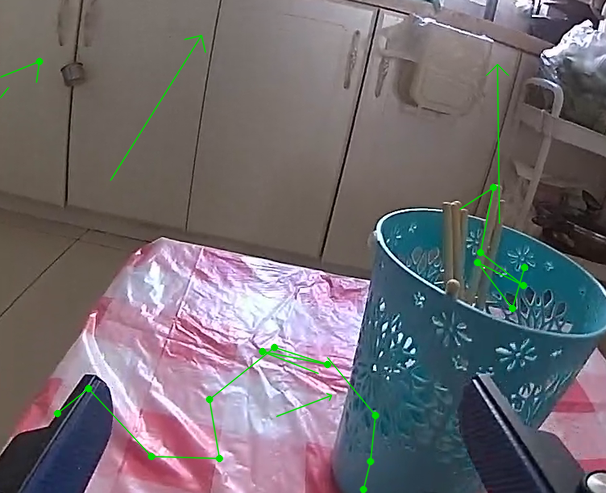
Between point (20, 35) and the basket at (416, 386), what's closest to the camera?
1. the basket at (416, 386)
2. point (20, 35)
1. the basket at (416, 386)
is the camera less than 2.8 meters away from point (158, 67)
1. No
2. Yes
2. Yes
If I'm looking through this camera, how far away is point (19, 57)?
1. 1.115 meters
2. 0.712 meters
1. 1.115 meters
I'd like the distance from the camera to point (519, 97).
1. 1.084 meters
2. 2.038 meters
1. 1.084 meters
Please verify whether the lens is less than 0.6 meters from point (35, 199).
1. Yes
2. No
2. No
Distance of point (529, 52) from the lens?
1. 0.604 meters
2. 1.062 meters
2. 1.062 meters
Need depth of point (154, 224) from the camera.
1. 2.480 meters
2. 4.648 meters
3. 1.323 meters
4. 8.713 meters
3. 1.323 meters
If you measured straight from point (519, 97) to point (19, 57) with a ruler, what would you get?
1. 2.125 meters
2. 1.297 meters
2. 1.297 meters
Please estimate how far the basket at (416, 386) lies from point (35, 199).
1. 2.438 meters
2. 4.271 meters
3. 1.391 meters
3. 1.391 meters
